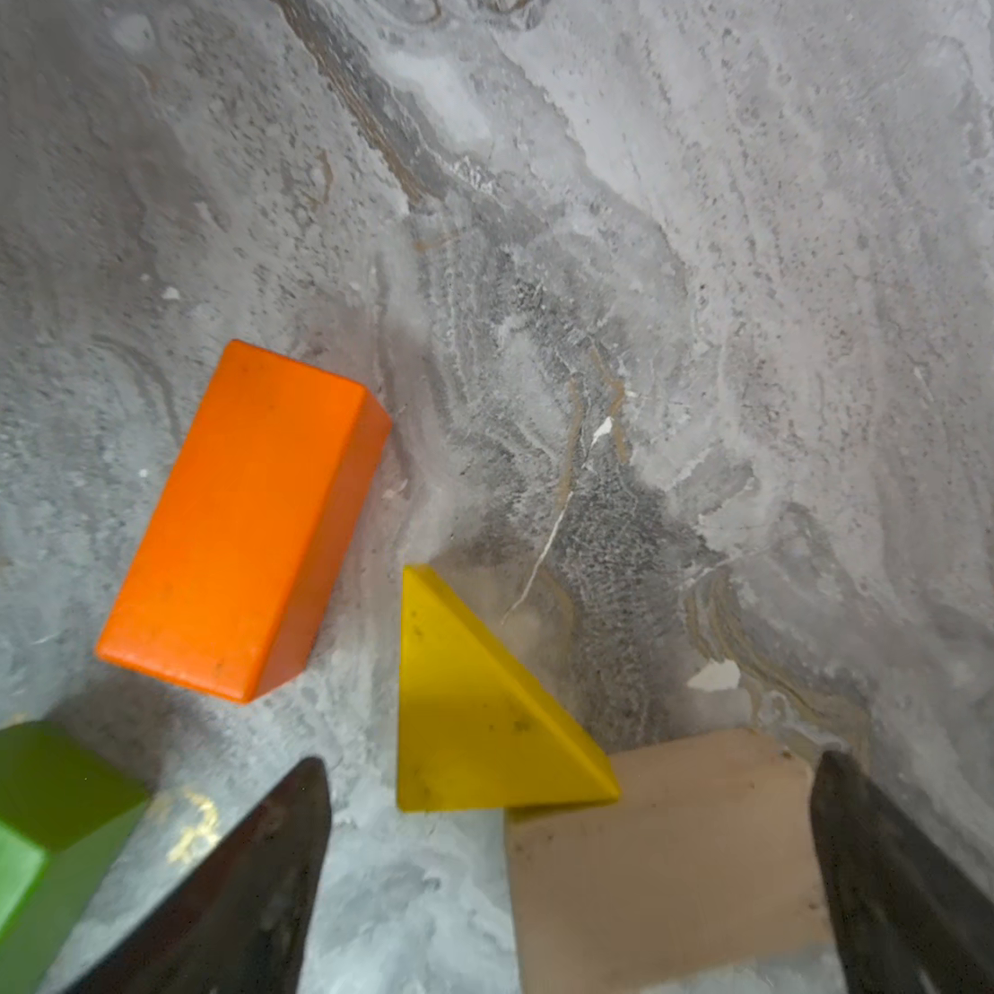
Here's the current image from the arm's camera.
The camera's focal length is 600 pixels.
the tan block at (671,859) relative to gripper: right by 1.7 centimetres, down by 2.3 centimetres and forward by 0.4 centimetres
wrist frame vert delta from the tool axis to the orange brick at (243,514): up by 2.8 centimetres
depth of the orange brick at (243,514): 11.1 centimetres
left/right shift for the orange brick at (243,514): left by 6.2 centimetres
the yellow wedge at (475,710) left or right of hand: left
